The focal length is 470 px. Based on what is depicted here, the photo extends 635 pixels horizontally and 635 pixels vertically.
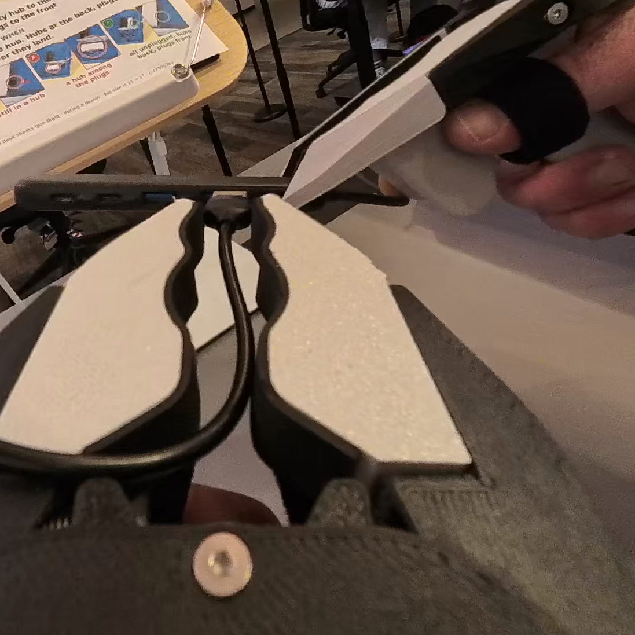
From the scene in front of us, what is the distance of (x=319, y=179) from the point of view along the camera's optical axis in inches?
6.41

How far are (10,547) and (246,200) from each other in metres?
0.109

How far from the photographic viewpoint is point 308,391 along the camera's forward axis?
0.249ft

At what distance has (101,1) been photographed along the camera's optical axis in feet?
0.906

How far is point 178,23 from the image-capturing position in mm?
293

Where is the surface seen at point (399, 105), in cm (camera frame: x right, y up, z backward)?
(2.5, 7.0, -15.0)

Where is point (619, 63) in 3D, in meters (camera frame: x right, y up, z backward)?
(0.090, 0.079, -0.152)

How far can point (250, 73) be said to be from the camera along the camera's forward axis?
396.7 centimetres

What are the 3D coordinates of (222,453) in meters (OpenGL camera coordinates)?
(-0.059, -0.076, -0.281)

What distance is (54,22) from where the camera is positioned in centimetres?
26.3

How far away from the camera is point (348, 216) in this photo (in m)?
0.432

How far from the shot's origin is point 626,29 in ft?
0.495

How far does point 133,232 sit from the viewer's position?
101mm

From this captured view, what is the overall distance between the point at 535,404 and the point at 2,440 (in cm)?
25.9

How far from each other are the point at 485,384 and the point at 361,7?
8.660 feet
